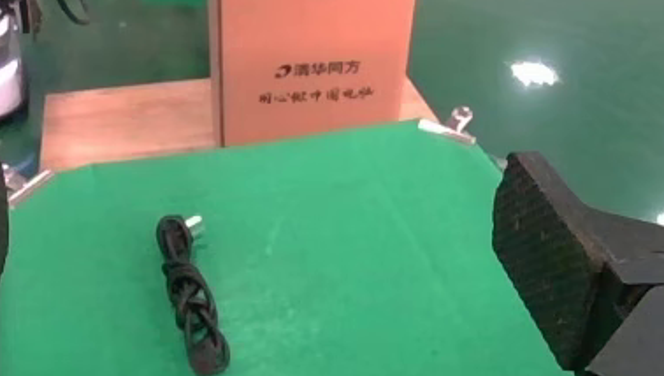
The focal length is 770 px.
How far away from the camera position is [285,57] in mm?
1543

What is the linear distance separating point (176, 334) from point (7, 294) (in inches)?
7.15

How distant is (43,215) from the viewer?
2.750 feet

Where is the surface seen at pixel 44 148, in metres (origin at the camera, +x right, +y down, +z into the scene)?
(-0.767, -0.103, 1.957)

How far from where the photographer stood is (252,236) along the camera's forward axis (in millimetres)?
835

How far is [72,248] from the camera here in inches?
31.38

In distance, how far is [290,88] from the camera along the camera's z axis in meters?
1.59

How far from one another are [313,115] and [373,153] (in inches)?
26.85

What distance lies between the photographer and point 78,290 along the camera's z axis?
2.466 ft

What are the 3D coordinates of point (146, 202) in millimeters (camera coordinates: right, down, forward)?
(-214, 18, 866)

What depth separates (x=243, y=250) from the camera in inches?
32.17

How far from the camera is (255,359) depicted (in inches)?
27.66

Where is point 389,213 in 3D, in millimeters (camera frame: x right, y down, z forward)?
(60, 27, 881)

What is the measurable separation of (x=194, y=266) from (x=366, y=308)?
175mm

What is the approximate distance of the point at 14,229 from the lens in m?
0.82

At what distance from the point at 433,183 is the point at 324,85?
2.340ft
